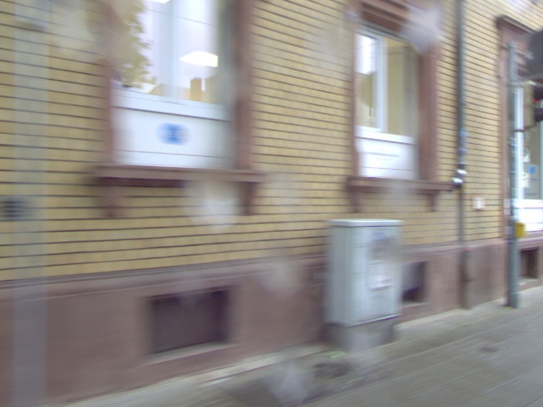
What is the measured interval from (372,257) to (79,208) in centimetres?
277

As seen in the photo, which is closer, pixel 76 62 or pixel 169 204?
pixel 76 62

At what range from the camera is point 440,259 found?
652 centimetres

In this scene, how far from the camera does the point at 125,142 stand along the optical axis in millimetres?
3931

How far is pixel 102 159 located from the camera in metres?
3.78

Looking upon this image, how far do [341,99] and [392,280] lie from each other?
109 inches

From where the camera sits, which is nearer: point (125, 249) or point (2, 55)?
point (2, 55)

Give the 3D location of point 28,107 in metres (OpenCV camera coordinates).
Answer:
(-1.64, -0.63, 3.53)

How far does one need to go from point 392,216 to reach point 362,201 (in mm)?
593

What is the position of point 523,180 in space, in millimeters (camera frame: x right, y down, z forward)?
(4183, -359, 8675)

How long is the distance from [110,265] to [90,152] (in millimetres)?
815

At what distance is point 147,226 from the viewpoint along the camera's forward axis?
4078 mm

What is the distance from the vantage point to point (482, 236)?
7.32 meters

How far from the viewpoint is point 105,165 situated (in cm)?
371

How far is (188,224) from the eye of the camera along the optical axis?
4.34 meters

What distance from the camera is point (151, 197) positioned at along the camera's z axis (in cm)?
413

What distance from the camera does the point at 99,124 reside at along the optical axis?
3849 millimetres

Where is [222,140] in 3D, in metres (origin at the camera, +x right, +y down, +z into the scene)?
(-0.45, -0.56, 4.84)

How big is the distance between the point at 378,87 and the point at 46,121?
193 inches

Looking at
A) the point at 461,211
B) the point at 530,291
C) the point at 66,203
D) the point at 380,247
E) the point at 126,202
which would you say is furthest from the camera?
the point at 530,291

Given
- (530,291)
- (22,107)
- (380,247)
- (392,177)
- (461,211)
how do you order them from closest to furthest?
(22,107) < (380,247) < (392,177) < (461,211) < (530,291)

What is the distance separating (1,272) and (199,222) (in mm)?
1544

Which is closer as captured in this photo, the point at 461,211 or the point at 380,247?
the point at 380,247
